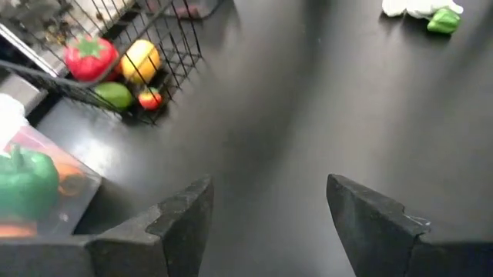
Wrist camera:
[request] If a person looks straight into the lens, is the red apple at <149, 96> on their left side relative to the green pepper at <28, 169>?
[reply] Yes.
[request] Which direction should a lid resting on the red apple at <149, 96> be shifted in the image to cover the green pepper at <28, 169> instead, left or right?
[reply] Left.
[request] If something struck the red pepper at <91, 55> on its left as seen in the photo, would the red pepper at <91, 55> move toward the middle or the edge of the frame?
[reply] The middle.
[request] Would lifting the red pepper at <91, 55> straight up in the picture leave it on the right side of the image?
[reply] No.
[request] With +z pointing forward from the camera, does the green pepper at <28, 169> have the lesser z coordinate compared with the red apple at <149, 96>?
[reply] Yes.
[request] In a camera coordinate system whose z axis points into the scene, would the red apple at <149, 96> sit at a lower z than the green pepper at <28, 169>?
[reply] No.
